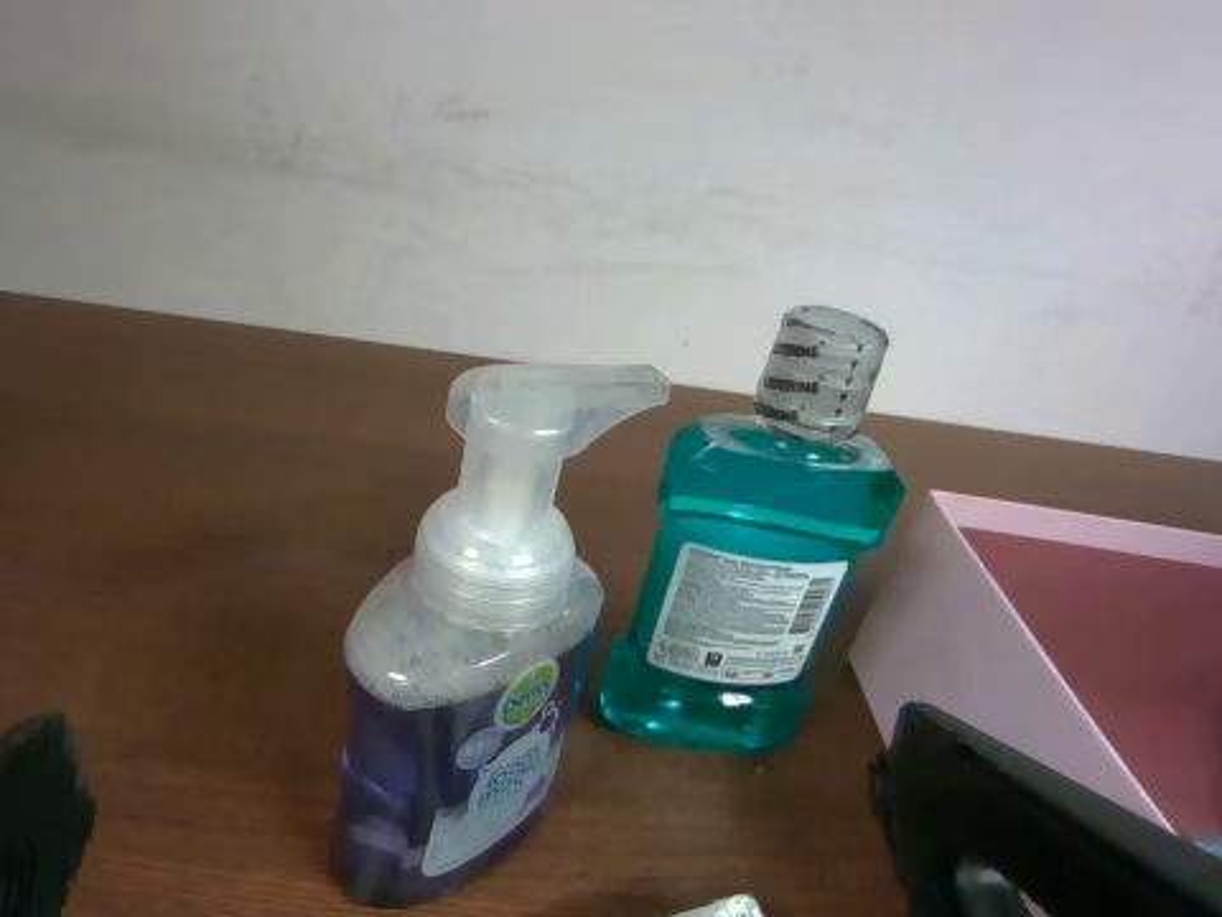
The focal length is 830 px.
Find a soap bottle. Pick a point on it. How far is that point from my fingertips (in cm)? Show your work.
Where the fingertips would meet: at (482, 754), depth ≈ 9.5 cm
Soap bottle: at (469, 645), depth ≈ 20.5 cm
Forward = object depth − fingertip depth = 20.5 − 9.5 = 11.0 cm
Right of the fingertips ≈ -0.4 cm
Down from the fingertips ≈ 1.2 cm
Total distance = √(forward² + right² + down²) = √(11.0² + (-0.4)² + 1.2²) = 11.1 cm
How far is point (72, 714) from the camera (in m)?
0.298
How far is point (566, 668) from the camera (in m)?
0.230
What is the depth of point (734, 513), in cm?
26.3
